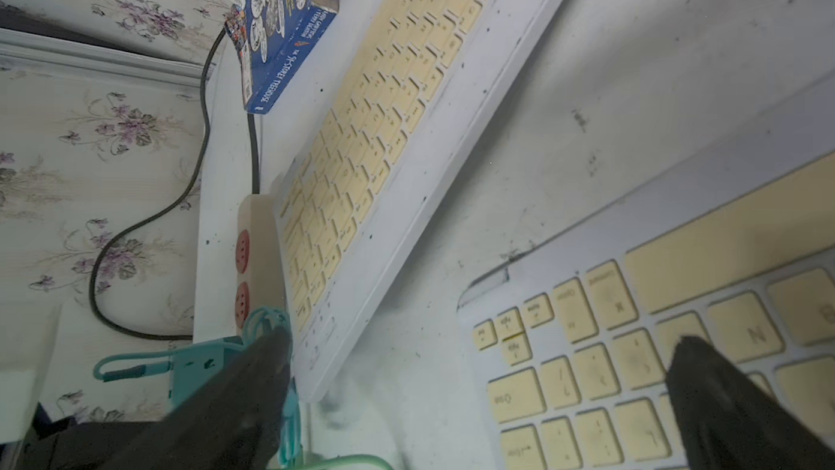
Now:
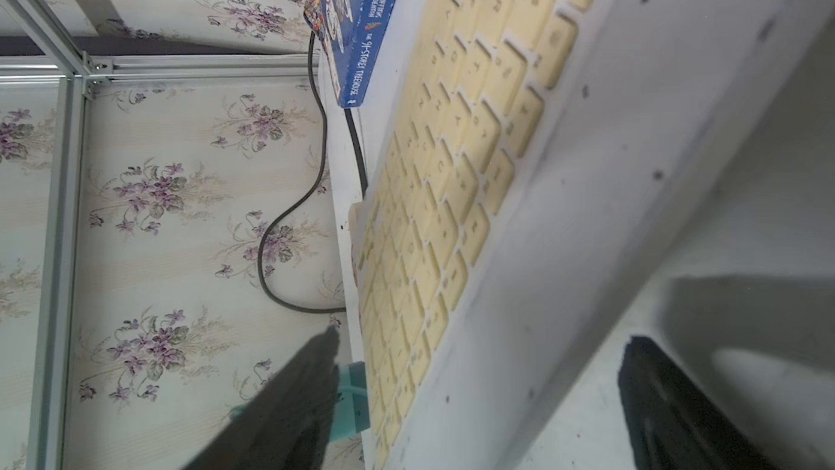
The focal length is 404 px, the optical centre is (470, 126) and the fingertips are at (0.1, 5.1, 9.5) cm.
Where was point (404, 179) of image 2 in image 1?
[334, 164]
